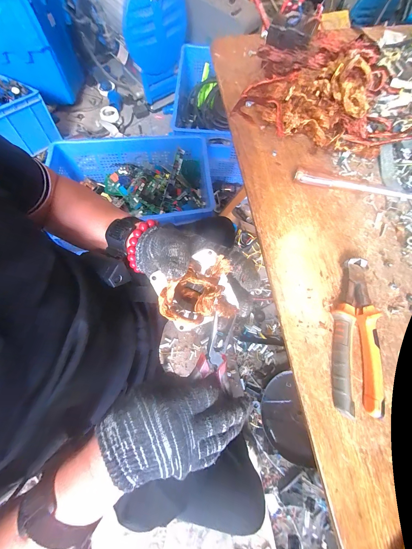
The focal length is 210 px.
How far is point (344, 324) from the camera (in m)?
0.269
